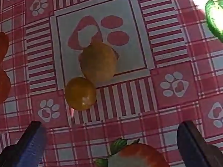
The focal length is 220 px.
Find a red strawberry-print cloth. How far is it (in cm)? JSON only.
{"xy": [152, 17], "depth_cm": 16.1}
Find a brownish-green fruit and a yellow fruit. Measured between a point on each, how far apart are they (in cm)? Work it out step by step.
Brownish-green fruit: pixel (98, 61), depth: about 14.4 cm
Yellow fruit: pixel (80, 93), depth: about 14.6 cm
Gap across the image: about 2.5 cm
Depth gap = 14.6 - 14.4 = 0.2 cm
Distance = sqrt(gap across the image^2 + depth gap^2) = sqrt(2.5^2 + 0.2^2) = 2.5 cm
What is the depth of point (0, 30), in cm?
19.3
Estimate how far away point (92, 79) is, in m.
0.149
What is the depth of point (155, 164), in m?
0.140
